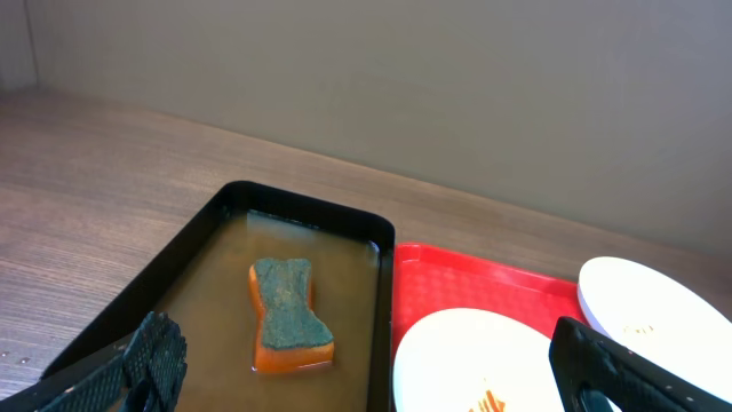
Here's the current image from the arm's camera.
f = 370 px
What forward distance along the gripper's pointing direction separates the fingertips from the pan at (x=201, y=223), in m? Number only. 0.234
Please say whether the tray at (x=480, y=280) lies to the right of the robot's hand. yes
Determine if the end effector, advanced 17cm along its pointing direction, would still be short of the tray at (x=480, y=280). yes
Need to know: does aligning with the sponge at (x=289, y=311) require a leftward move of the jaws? yes
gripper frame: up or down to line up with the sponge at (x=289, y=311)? down
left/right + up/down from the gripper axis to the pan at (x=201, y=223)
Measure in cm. 15.5 to the left and 9.5 down
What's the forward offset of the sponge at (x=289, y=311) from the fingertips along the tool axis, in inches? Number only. 5.7
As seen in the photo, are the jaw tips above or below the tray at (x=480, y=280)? below
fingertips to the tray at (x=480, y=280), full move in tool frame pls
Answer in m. 0.129 to the right, 0.189 down and 0.271 forward
